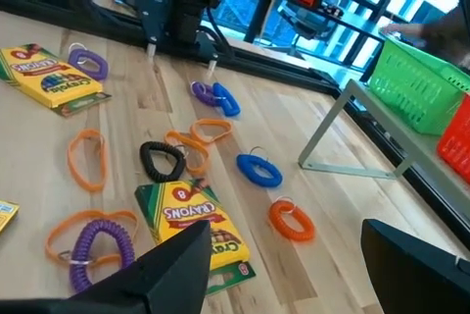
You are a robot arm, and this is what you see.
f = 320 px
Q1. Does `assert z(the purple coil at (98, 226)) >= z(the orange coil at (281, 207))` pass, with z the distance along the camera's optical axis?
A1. no

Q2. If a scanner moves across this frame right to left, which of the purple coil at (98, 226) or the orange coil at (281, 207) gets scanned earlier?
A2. the orange coil

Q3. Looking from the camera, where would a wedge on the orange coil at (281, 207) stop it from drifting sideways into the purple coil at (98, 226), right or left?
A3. left

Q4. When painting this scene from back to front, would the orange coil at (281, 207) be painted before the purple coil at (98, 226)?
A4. yes

